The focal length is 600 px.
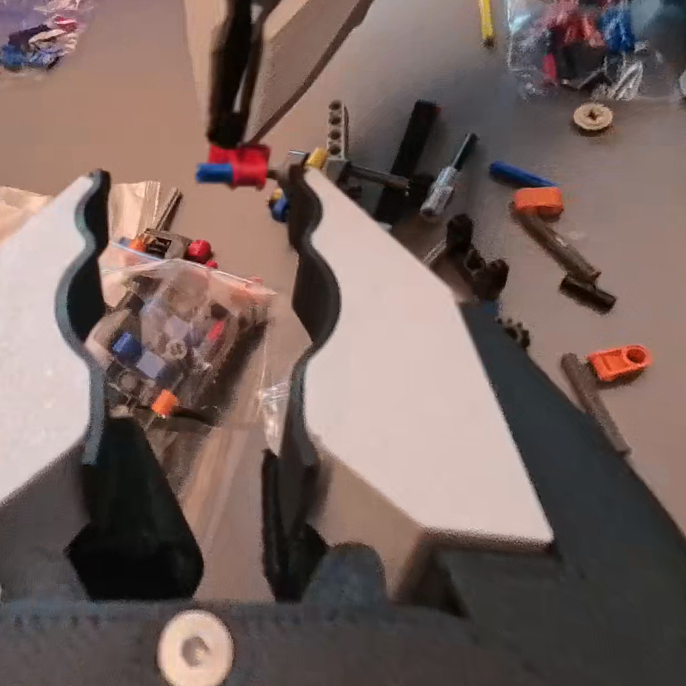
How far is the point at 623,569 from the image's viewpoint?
0.072 meters

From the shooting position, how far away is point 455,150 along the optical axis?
0.255 m

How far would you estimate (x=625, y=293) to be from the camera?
22.7cm

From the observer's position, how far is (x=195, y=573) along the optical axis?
17.7 cm

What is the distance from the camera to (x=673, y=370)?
0.217 metres
